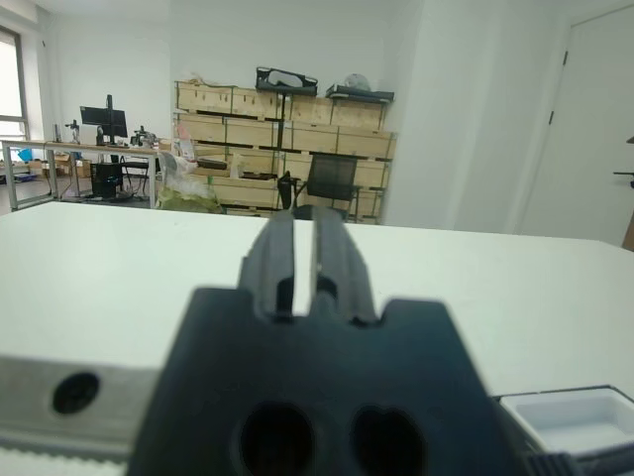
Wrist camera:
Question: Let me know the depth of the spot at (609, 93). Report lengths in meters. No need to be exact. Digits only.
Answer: 1.7

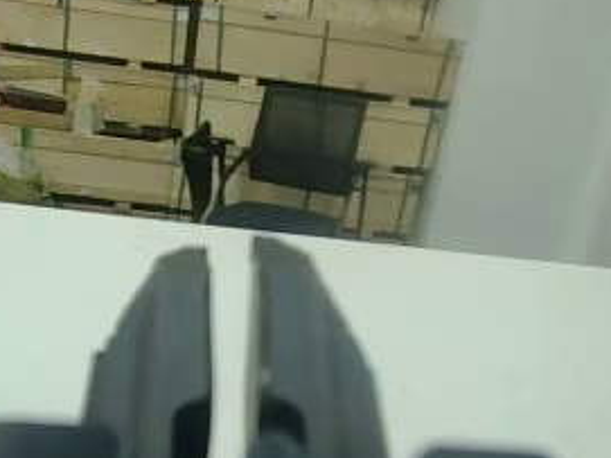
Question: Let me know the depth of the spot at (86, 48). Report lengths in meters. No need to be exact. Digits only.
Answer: 3.0

